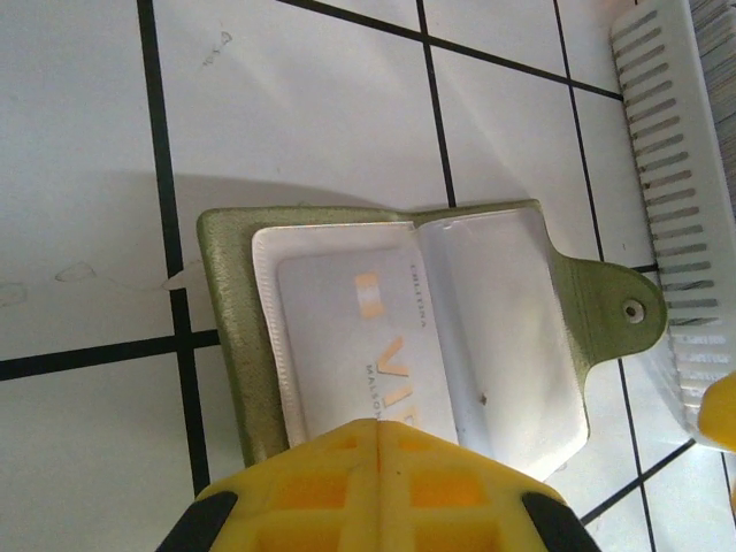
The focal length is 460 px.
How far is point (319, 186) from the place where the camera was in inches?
5.37

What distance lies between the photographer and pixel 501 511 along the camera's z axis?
0.197 ft

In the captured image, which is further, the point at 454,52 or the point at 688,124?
the point at 688,124

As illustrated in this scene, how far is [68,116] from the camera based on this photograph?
0.10m

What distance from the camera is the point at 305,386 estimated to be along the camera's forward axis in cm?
10.6

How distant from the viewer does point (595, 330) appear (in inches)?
7.75

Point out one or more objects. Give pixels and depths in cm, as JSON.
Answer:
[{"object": "white slotted tray", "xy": [673, 230], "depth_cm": 24.3}]

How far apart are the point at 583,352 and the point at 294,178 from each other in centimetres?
14.7

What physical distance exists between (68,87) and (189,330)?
0.06 meters

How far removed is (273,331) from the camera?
104mm

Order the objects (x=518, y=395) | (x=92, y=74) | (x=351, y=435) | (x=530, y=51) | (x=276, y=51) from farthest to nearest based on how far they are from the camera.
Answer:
1. (x=530, y=51)
2. (x=518, y=395)
3. (x=276, y=51)
4. (x=92, y=74)
5. (x=351, y=435)

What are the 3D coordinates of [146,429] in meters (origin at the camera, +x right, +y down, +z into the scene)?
(-0.050, 0.034, 0.102)

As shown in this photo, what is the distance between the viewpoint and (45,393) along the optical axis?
0.09 metres

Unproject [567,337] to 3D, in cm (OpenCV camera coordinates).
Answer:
(8.2, 2.4, 18.5)

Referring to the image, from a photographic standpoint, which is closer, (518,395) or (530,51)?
(518,395)

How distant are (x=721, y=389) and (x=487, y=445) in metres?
0.07

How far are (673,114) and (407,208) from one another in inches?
7.00

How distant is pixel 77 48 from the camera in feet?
0.34
